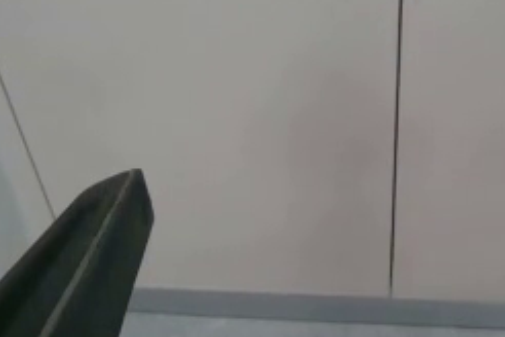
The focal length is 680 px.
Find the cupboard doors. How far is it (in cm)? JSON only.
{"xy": [189, 66], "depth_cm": 66.3}
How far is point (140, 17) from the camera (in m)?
0.629
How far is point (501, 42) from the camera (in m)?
0.631
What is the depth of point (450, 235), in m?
0.809
